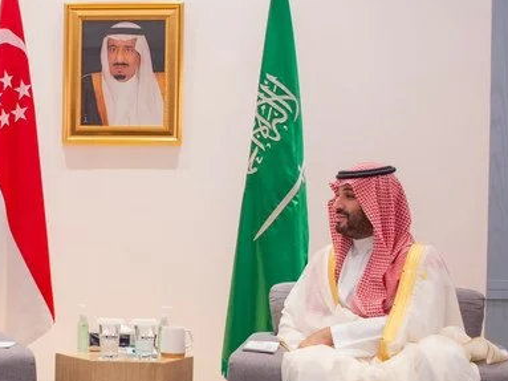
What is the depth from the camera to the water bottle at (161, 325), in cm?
354.3
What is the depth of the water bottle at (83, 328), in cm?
357.4
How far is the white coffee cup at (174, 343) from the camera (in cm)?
352.3
